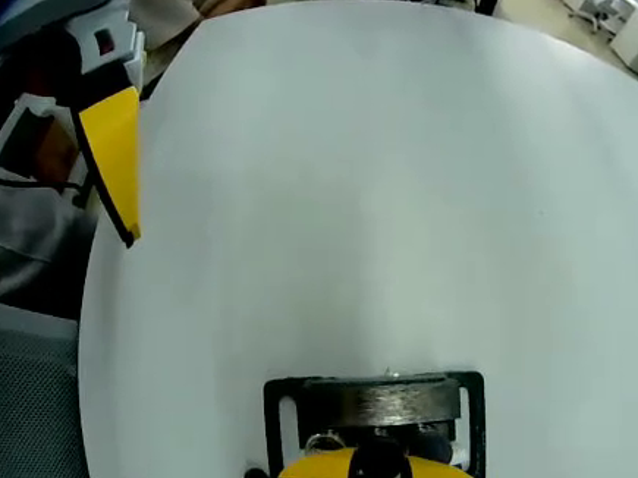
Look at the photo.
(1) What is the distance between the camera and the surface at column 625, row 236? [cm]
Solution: approx. 18.9 cm
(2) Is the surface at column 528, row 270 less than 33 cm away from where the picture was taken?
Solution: yes
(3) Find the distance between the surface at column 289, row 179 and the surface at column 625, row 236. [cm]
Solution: approx. 31.0 cm
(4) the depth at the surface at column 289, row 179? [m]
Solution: approx. 0.231 m
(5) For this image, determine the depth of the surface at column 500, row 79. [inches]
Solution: approx. 10.7 in
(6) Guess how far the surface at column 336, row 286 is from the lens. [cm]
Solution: approx. 19.5 cm
